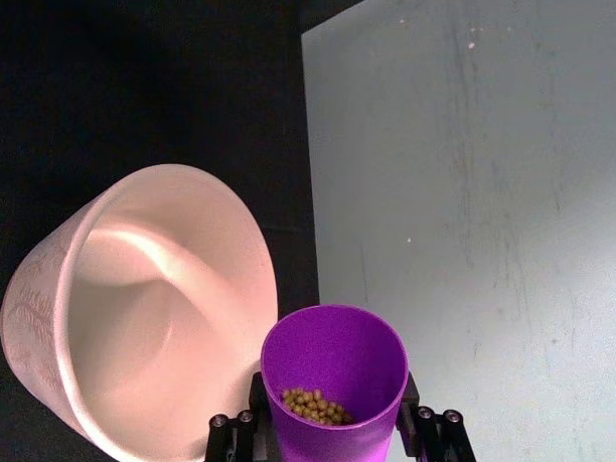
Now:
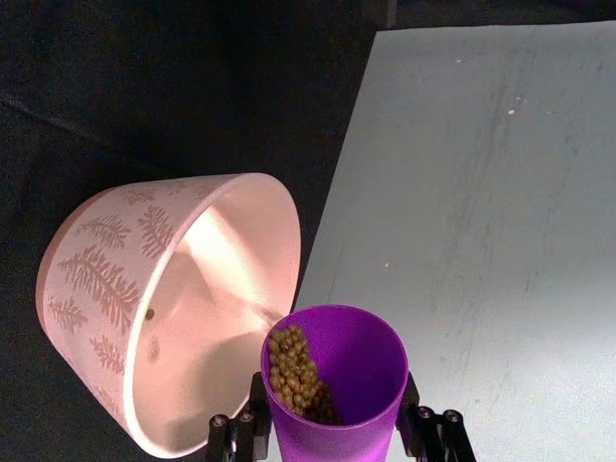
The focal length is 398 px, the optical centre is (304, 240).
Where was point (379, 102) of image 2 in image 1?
[343, 90]
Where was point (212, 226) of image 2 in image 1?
[170, 243]
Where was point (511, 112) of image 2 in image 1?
[472, 45]
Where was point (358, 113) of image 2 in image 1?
[328, 108]
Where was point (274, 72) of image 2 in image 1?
[195, 88]
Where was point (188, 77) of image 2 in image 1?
[99, 115]
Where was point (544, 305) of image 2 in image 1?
[583, 217]
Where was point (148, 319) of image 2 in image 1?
[138, 351]
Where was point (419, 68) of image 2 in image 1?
[367, 44]
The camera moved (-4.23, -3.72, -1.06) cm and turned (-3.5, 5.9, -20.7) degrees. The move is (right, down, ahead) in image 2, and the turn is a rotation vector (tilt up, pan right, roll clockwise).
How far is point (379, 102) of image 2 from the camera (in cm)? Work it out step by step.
Match in image 1: (343, 90)
Lens distortion: small
Without the rotation = (343, 90) rotated by (3.5, -5.9, 20.7) degrees = (359, 81)
Parallax in y = 81 − 102 = -21 px
Pixels from centre = 81 − 240 = -159 px
Depth = (focal length × move down − pixels from centre × move ahead) / parallax = (398 × (-3.72) − (-159) × (-1.06)) / (-21) = (-1480.56 − 168.54) / (-21) = -1649.1 / (-21) = 78.5 cm
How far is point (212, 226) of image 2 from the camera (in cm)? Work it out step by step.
Match in image 1: (170, 243)
Lens distortion: small
Without the rotation = (170, 243) rotated by (3.5, -5.9, 20.7) degrees = (135, 161)
Parallax in x = 135 − 212 = -77 px
Pixels from centre = 135 − 304 = -169 px
Depth = (focal length × move right − pixels from centre × move ahead) / parallax = (398 × (-4.23) − (-169) × (-1.06)) / (-77) = (-1683.54 − 179.14) / (-77) = -1862.68 / (-77) = 24.2 cm
